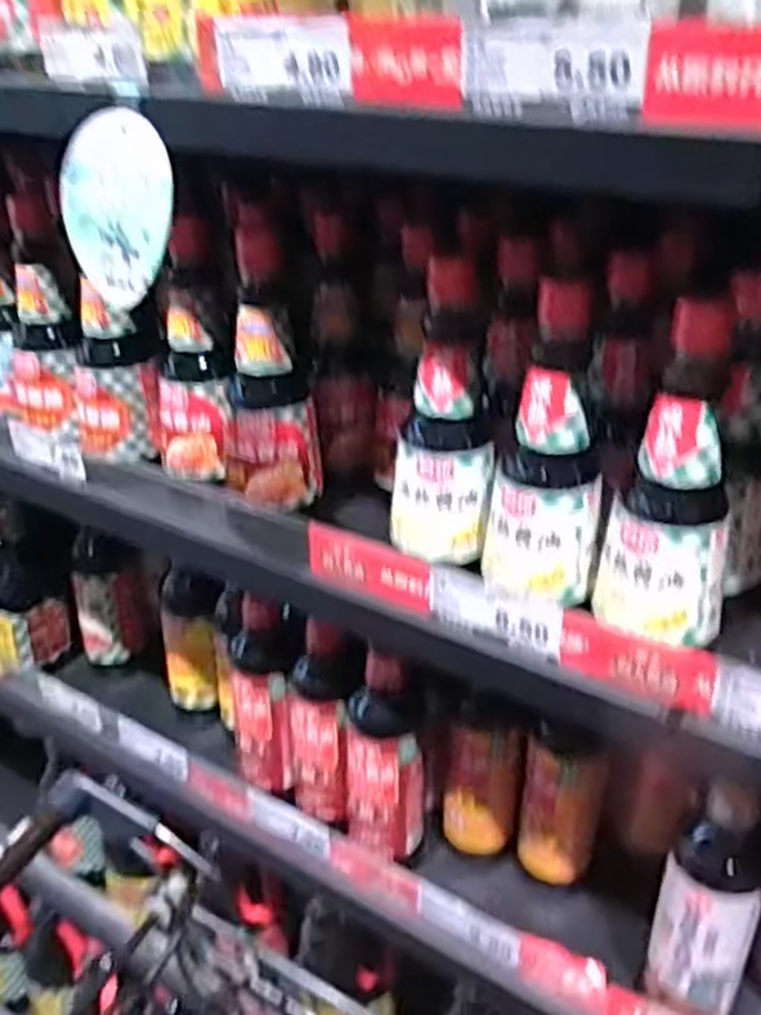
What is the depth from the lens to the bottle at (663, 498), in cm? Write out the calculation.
Edge pixels: (693, 296), (656, 642)
True span parallel to the image plane: about 19.5 cm
Span in the image = sqrt((693 - 656)^2 + (642 - 296)^2) = 348 px
Focal length: about 880 px
Distance from the camera = focal length * true span / span in the image = 880 * 19.5 / 348 = 49.3 cm
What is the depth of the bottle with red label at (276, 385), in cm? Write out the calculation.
Edge pixels: (270, 226), (270, 506)
True span parallel to the image plane: about 19.7 cm
Span in the image = 506 - 226 = 280 px
Distance from the camera = focal length * true span / span in the image = 880 * 19.7 / 280 = 61.9 cm
